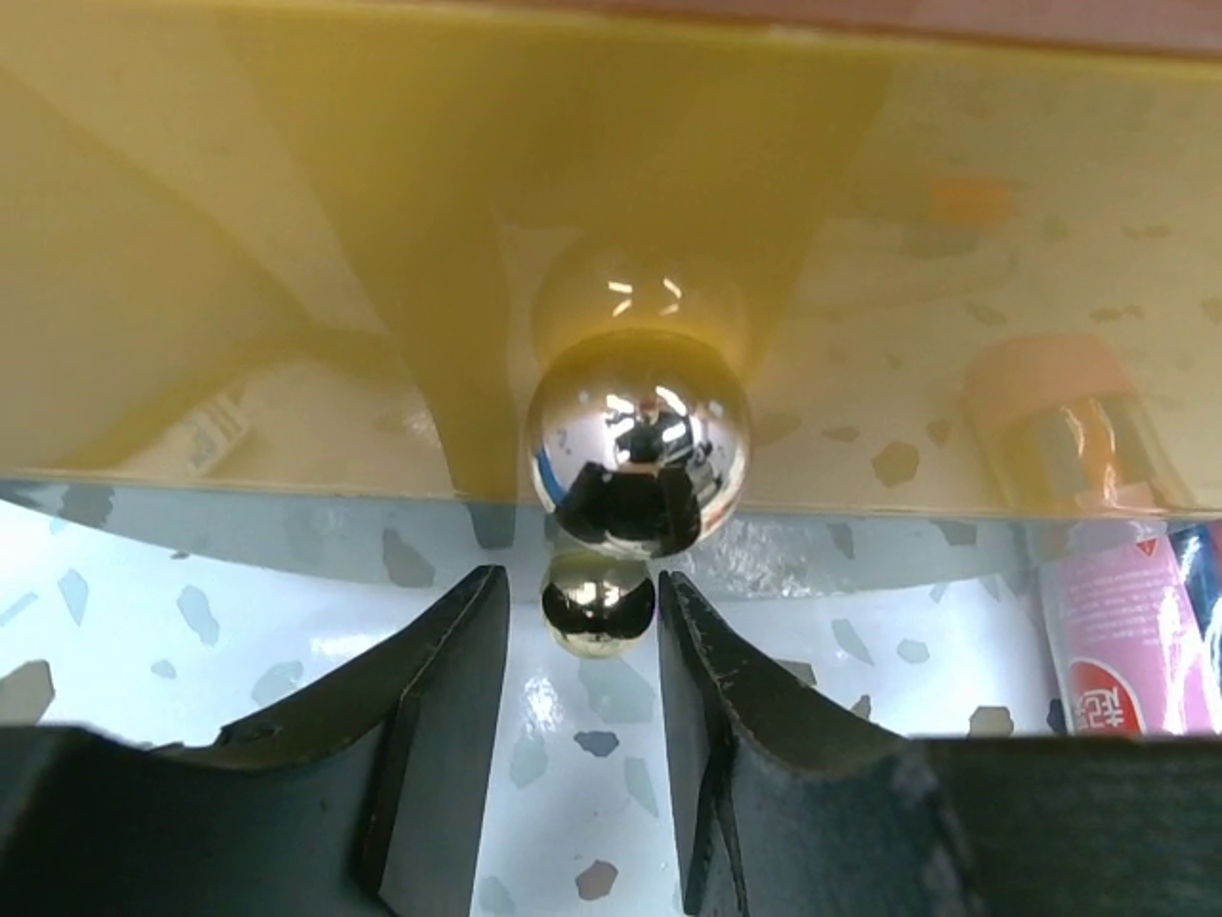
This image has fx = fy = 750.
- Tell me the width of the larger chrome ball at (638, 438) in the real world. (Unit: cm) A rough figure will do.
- My estimate is 2 centimeters.
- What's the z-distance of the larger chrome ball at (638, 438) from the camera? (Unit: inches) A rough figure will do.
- Maybe 3 inches.
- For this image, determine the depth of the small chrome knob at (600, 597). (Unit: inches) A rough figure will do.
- It's roughly 6 inches from the lens.
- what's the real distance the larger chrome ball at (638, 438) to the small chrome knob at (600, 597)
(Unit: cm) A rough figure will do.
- About 8 centimeters, straight-line.
